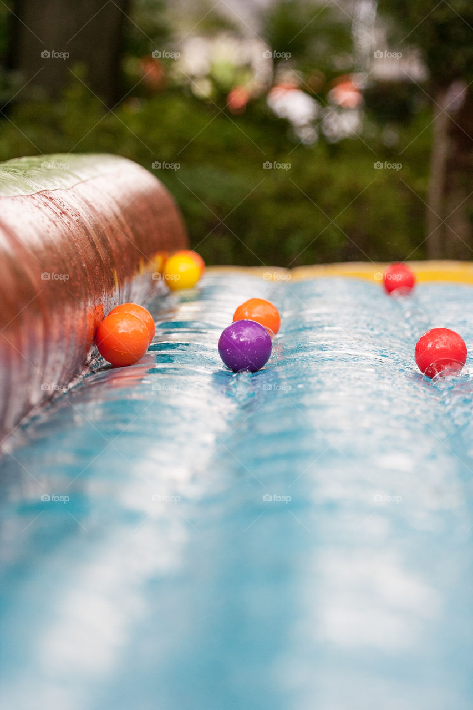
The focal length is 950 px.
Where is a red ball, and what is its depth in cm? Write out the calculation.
Pixel: (440, 351)
Edges: (415, 359), (465, 345)
Size in the image = √((465 - 415)² + (359 - 345)²) = 52 px
Actual size ≈ 6.4 cm
Distance = focal length × actual size / size in the image = 950 × 6.4 / 52 = 116.9 cm
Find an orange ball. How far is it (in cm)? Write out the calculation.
Pixel: (122, 339)
Edges: (119, 366), (125, 312)
Size in the image = √((125 - 119)² + (366 - 312)²) = 54 px
Actual size ≈ 6.7 cm
Distance = focal length × actual size / size in the image = 950 × 6.7 / 54 = 117.9 cm
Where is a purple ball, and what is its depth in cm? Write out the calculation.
Pixel: (245, 346)
Edges: (219, 349), (270, 342)
Size in the image = √((270 - 219)² + (349 - 342)²) = 51 px
Actual size ≈ 6.4 cm
Distance = focal length × actual size / size in the image = 950 × 6.4 / 51 = 119.2 cm
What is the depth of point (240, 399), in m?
1.083
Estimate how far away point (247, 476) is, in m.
0.944
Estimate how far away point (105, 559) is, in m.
0.859
